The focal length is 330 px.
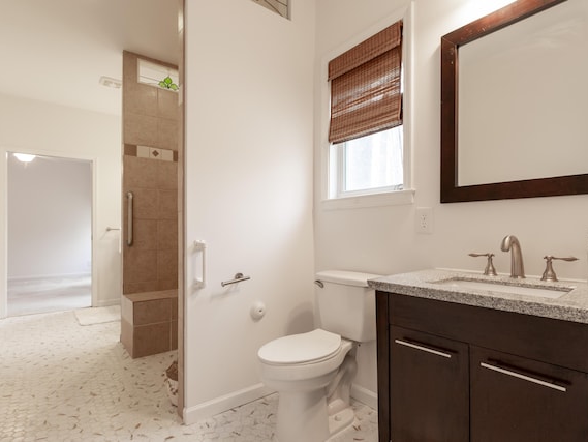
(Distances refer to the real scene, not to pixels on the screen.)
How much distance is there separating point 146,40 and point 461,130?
291 cm

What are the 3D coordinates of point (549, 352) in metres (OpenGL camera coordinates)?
(0.72, -0.37, -0.93)

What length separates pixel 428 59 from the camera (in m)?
1.71

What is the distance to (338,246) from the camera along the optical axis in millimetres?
2227

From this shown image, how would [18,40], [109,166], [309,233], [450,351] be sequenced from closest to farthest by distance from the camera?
[450,351]
[309,233]
[18,40]
[109,166]

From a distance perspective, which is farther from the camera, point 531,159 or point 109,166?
point 109,166

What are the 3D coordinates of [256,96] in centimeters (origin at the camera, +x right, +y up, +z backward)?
(-24, 80, -213)

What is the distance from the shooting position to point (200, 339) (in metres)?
1.87

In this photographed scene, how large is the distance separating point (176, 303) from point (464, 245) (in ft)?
7.76

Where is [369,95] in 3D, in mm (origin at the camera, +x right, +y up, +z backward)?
(463, 766, -2025)

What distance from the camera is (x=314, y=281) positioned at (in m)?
2.20

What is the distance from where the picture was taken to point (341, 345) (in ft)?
5.66

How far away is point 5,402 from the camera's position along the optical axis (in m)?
2.04

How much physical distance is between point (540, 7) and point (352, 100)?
1.01 m

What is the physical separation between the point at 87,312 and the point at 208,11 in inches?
153

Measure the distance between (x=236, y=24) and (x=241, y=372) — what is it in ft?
6.97

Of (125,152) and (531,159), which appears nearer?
(531,159)

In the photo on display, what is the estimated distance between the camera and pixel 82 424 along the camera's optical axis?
70.9 inches

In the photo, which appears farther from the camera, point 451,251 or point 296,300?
point 296,300

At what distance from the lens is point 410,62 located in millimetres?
1773

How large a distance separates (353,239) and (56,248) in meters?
7.55

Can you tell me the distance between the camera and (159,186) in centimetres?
337

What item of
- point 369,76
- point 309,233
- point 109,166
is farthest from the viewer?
point 109,166
